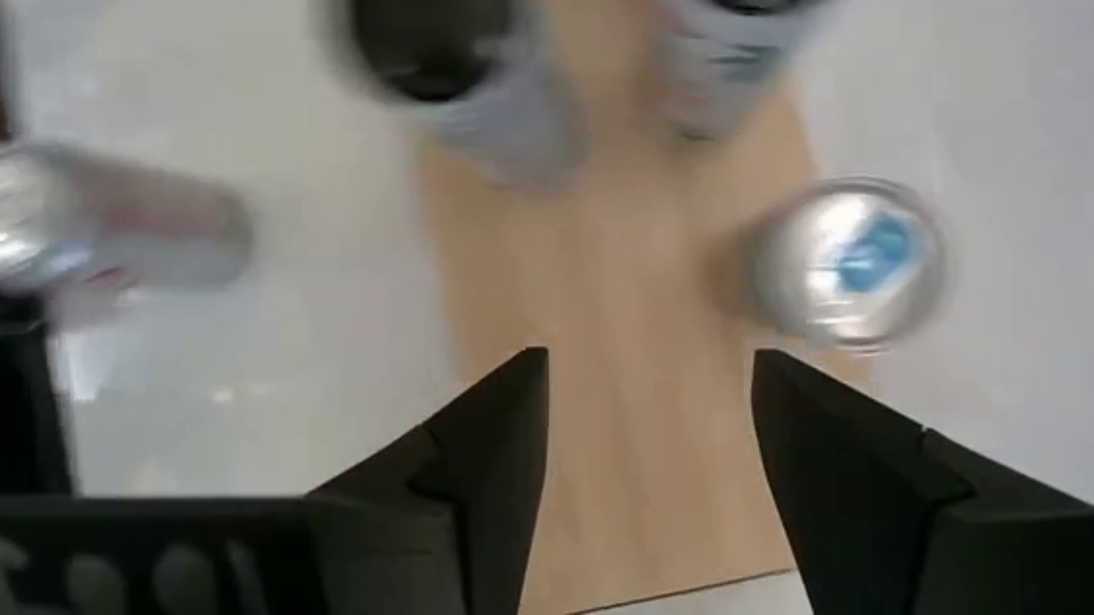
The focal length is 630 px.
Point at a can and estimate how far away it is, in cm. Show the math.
Location: (78, 218)
Edges: (108, 160), (108, 285)
Apparent size = 285 − 160 = 125 px
Physical size ≈ 5.6 cm
Depth = focal length × physical size ÷ apparent size = 630 × 5.6 ÷ 125 = 28.2 cm
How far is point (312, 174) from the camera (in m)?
0.38
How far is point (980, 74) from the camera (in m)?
0.35
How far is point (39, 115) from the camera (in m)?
0.39
